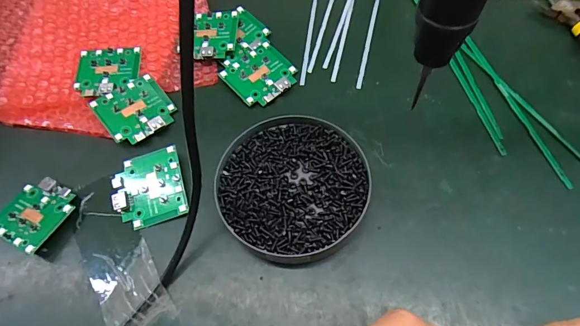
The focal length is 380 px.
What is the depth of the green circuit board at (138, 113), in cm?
33.1
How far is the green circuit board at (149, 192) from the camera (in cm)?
30.1
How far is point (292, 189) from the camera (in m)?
0.279
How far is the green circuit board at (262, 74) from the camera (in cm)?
35.1
